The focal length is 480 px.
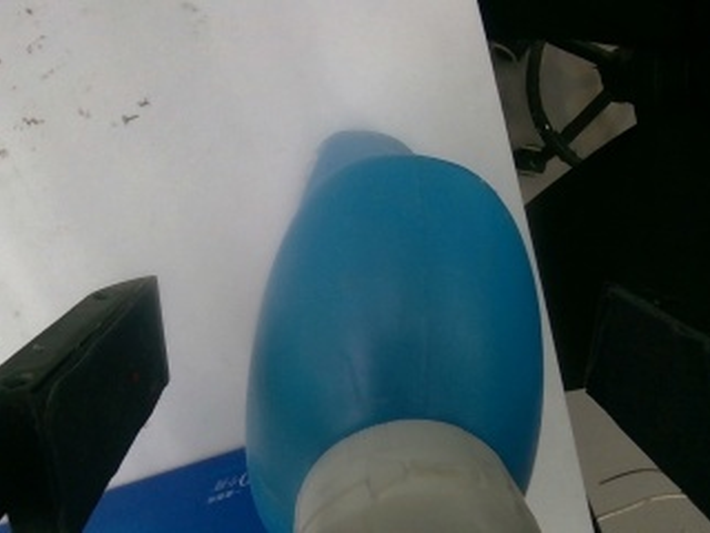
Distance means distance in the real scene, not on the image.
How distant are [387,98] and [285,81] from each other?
0.155 ft

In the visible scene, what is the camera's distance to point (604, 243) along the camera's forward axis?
386 millimetres

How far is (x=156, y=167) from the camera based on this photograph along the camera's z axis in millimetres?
222

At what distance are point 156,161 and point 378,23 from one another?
11.9cm

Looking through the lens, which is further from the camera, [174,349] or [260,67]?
[174,349]

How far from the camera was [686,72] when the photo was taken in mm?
397

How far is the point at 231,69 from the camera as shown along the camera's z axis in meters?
0.213

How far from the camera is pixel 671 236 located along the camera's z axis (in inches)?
14.57

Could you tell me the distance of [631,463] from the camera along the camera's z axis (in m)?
1.082

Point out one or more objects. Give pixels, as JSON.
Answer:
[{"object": "bottle", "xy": [398, 323]}]

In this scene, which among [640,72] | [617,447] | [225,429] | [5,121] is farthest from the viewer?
[617,447]

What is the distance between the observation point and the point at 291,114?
221 mm

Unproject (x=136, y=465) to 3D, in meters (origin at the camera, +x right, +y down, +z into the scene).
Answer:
(-0.124, 0.113, 0.265)

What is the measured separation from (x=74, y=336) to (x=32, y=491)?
0.071ft

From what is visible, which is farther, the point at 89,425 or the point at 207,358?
the point at 207,358

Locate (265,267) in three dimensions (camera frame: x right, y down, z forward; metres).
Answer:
(-0.046, 0.001, 0.241)

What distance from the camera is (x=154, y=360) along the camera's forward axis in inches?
3.60

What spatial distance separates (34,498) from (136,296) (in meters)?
0.035
